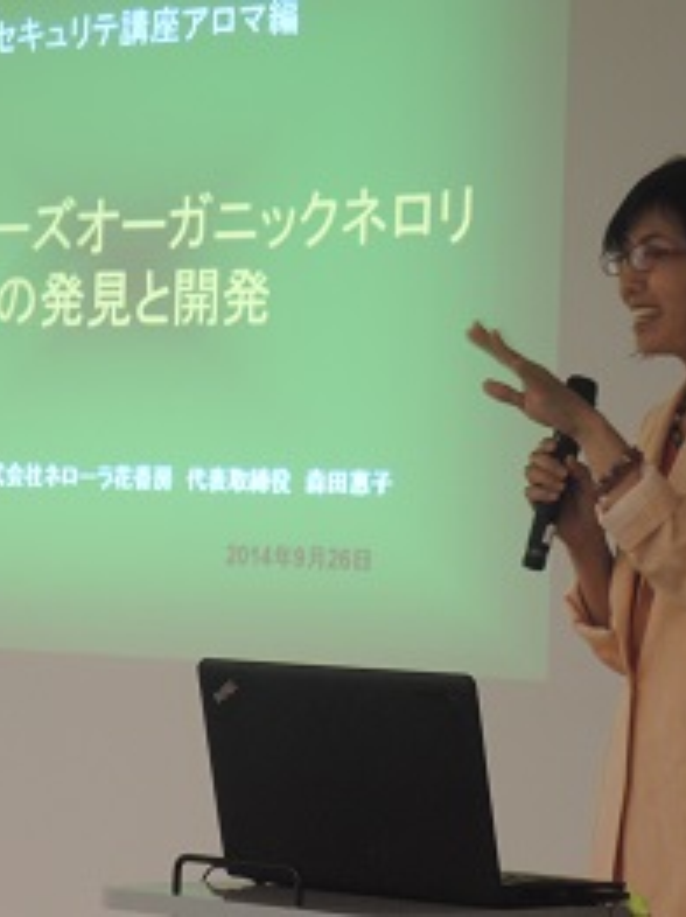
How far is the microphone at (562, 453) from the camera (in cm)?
417.0
